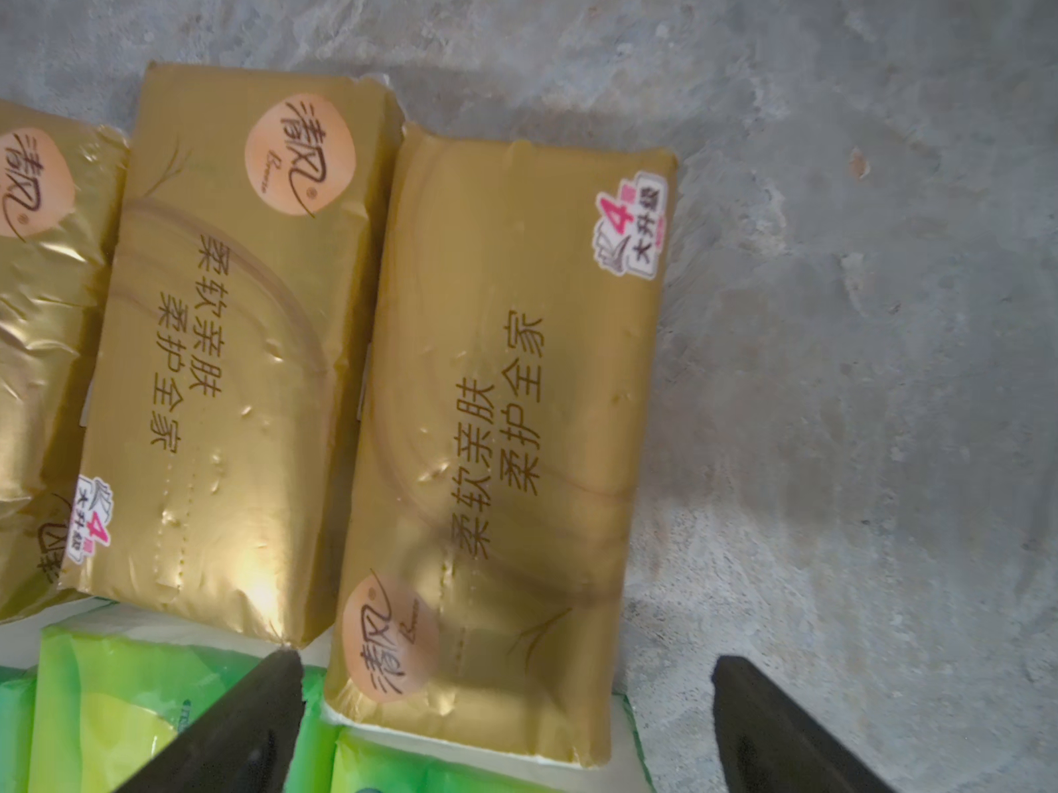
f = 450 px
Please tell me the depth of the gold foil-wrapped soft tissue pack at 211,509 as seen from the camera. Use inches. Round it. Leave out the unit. 5
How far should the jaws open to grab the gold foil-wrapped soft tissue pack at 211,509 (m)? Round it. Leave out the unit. 0.08
